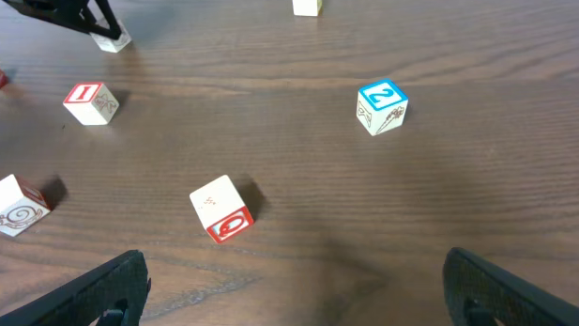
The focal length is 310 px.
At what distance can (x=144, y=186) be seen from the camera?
0.26m

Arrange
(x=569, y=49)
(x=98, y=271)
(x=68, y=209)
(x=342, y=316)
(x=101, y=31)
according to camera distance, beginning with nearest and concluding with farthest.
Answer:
(x=98, y=271) → (x=342, y=316) → (x=68, y=209) → (x=569, y=49) → (x=101, y=31)

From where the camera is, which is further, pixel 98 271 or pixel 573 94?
pixel 573 94

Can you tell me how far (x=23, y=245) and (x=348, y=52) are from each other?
0.34 m

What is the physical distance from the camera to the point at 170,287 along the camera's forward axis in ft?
0.67

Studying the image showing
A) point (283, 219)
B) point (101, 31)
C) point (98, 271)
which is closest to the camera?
point (98, 271)

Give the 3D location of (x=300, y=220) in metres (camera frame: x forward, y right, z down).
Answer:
(0.222, 0.008, 0.042)

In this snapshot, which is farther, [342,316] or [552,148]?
[552,148]

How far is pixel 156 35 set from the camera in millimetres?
395

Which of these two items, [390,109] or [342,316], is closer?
[342,316]

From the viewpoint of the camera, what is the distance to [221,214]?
0.20 meters

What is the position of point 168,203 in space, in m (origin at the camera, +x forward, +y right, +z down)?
(0.243, -0.097, 0.032)

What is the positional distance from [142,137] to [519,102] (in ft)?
1.12

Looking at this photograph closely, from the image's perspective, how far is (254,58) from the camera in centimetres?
34.1

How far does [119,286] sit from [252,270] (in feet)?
0.42

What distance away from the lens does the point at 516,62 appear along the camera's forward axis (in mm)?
290

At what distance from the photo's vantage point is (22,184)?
24.0 cm

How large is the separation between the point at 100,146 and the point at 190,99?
0.312 feet

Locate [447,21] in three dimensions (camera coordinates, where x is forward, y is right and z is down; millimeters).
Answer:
(341, 179, -161)

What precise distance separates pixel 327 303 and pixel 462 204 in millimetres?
118

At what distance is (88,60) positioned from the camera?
0.38 meters

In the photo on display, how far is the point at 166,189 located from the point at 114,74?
7.55 inches

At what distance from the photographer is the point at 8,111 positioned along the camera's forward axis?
0.34m
